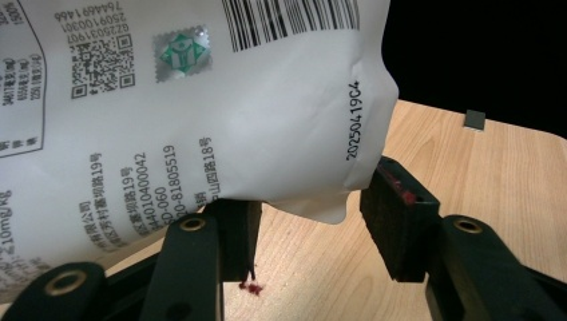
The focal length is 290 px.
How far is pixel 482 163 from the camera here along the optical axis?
276mm

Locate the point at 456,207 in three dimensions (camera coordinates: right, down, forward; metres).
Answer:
(0.137, 0.037, 0.229)

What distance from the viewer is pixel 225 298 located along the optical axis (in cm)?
17.1

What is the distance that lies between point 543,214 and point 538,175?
0.182 ft

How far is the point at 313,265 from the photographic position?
189 millimetres

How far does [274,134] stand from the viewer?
67mm

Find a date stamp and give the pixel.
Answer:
[353, 122]

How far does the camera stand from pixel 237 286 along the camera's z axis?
17.7 centimetres

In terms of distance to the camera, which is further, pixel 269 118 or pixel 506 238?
pixel 506 238

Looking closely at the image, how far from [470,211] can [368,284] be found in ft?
0.365

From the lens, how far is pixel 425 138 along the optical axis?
12.28 inches

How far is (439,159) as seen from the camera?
0.923ft

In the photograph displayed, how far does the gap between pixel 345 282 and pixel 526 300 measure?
142 mm

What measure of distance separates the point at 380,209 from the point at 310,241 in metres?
0.128

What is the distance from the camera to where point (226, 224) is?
0.073m

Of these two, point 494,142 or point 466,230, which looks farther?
point 494,142

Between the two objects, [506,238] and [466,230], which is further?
[506,238]

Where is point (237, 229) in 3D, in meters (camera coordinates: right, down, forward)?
(-0.012, 0.017, 0.073)
